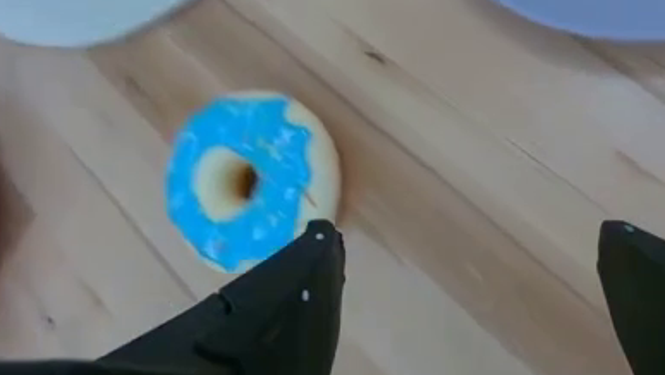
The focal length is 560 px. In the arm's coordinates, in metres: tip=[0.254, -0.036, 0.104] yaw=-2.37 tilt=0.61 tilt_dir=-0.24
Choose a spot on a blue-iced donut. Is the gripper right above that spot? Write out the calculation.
Blue-iced donut: at (250, 181)
Where the gripper would land: (548, 238)
Offset right in the picture ≈ -0.128 m
Offset up in the picture ≈ 0.024 m
Picture right, in the arm's axes = (cos(yaw), sin(yaw)) = (cos(-2.37), sin(-2.37)) = (-0.717, -0.697)
Picture up, in the arm's axes = (-sin(yaw), cos(yaw)) = (0.697, -0.717)
Move = offset right · picture right + offset up · picture up = -0.128 · (-0.717, -0.697) + 0.024 · (0.697, -0.717) = (0.109, 0.072) m
Goal = tip + move = (0.254, -0.036) + (0.109, 0.072) = (0.363, 0.036) m
Distance to move = √(0.109² + 0.072²) = 0.131 m
Lined up (within 0.02 m)? 0.131 ≥ 0.02, so no
